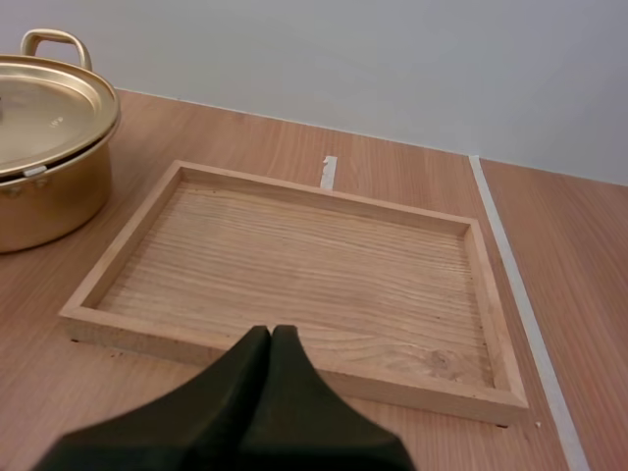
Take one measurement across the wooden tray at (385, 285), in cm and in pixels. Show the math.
Real size: about 25.9 cm
Edges: (110, 247), (506, 326)
Apparent size = sqrt((506 - 110)^2 + (326 - 247)^2) = 404 px
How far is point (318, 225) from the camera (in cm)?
30.9
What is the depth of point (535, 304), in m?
0.293
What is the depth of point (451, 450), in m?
0.206
